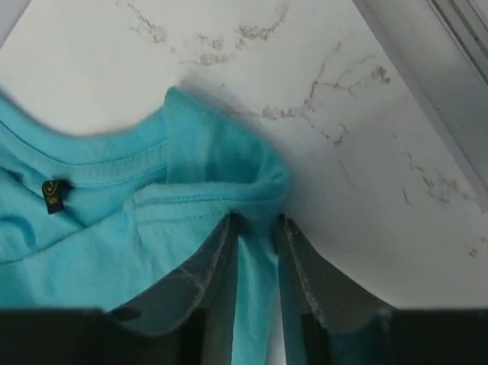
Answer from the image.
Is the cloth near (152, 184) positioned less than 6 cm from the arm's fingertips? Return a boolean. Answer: True
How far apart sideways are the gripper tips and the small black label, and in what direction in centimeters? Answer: Left: 9.3 cm
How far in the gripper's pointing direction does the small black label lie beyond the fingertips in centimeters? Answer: 4.2 cm
